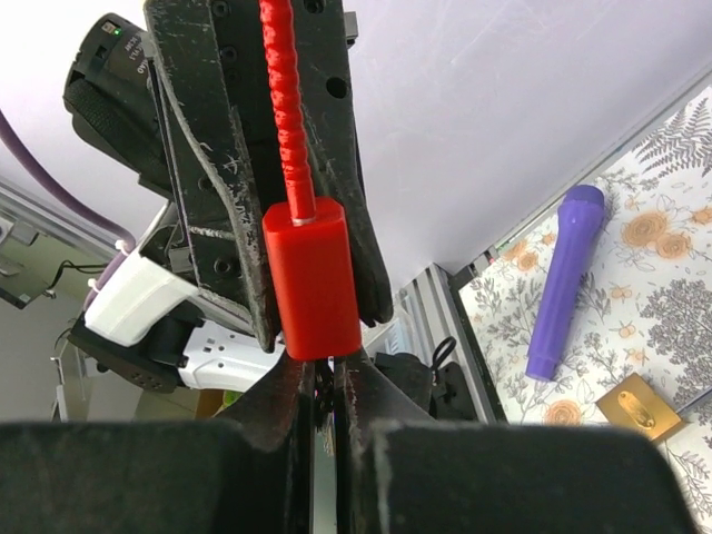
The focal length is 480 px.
<question>I'm wondering how far point (294,507) is from point (247,344).
a: 0.095 meters
b: 0.450 meters
c: 0.207 meters</question>
<answer>b</answer>
<question>Which one is closer up, point (633,407) or point (247,344)?
a: point (247,344)
b: point (633,407)</question>
<answer>b</answer>
<question>Who's closer to the camera, point (214,290) or point (294,507)?
a: point (214,290)
b: point (294,507)</question>
<answer>b</answer>
<question>the depth at point (566,395)?
a: 0.490 meters
b: 0.339 meters</question>
<answer>a</answer>
<question>Which one is deeper in the image, point (342,261) or point (127,402)?
a: point (342,261)
b: point (127,402)</question>
<answer>b</answer>
